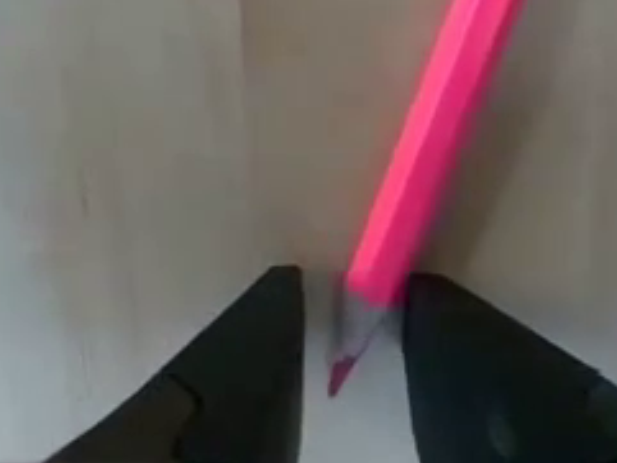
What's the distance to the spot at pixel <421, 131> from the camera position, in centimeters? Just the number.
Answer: 10.4
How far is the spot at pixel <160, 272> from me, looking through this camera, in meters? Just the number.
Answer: 0.116
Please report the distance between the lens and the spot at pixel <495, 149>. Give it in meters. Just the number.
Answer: 0.108
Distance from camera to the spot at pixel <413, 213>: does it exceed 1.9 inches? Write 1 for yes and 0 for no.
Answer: 1
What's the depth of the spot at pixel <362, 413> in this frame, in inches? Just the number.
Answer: 4.8
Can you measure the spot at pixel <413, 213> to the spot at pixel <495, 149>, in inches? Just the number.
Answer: 0.5
